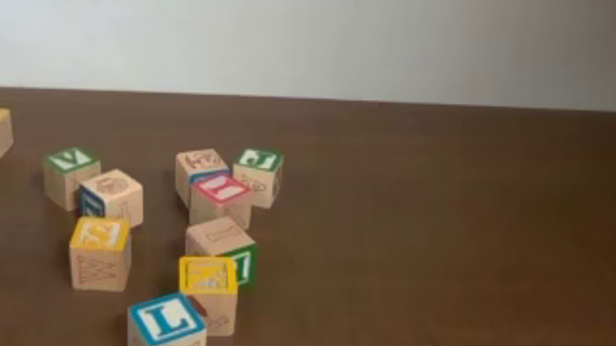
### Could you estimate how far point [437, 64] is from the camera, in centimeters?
65.2

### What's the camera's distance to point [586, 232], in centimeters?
48.9

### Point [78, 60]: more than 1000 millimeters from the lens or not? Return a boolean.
false

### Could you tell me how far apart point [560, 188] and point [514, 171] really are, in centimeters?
3.7

